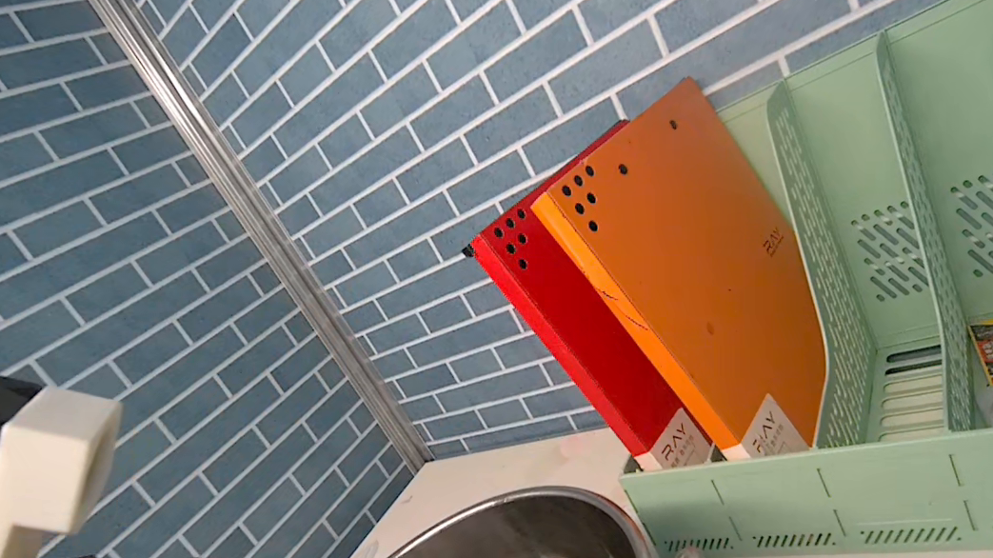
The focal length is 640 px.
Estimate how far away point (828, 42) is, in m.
0.547
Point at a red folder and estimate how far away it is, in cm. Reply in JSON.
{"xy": [545, 286], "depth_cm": 48.3}
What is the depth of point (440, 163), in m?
0.786
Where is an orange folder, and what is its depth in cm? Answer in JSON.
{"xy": [665, 218], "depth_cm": 47.4}
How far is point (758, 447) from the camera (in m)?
0.487
